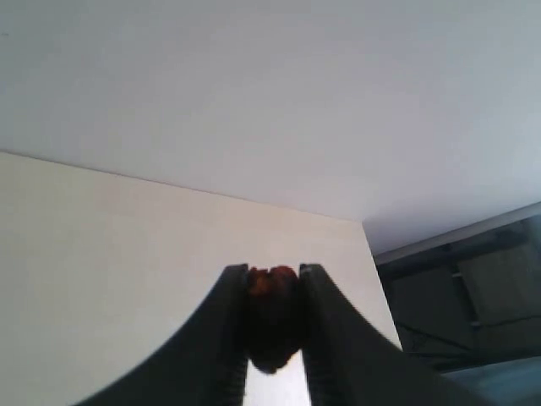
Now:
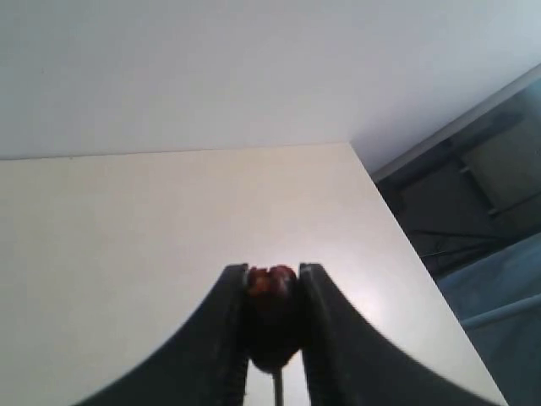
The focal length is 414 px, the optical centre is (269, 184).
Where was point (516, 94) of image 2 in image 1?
[524, 218]
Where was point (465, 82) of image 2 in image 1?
[480, 196]
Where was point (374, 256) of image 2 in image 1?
hidden
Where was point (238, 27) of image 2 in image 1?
[300, 105]
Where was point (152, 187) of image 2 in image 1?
[176, 220]
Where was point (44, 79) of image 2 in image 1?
[124, 107]
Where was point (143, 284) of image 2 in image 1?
[145, 313]
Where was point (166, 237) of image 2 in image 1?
[176, 272]
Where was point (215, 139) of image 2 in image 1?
[242, 190]
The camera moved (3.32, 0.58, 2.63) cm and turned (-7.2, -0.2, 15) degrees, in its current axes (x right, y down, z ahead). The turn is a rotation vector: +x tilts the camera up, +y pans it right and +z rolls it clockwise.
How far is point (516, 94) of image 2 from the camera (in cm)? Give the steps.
In image 1: (524, 218)
Lens distortion: small
Without the rotation = (524, 218) rotated by (7.2, 0.2, -15) degrees = (521, 98)
Shift in x = 521 - 516 = 5 px, too small to triangulate
Estimated depth ≈ 117.6 cm
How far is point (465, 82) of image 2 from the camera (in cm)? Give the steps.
In image 1: (480, 196)
Lens distortion: small
Without the rotation = (480, 196) rotated by (7.2, 0.2, -15) degrees = (474, 88)
Shift in x = 474 - 465 = 9 px, too small to triangulate
Estimated depth ≈ 93.9 cm
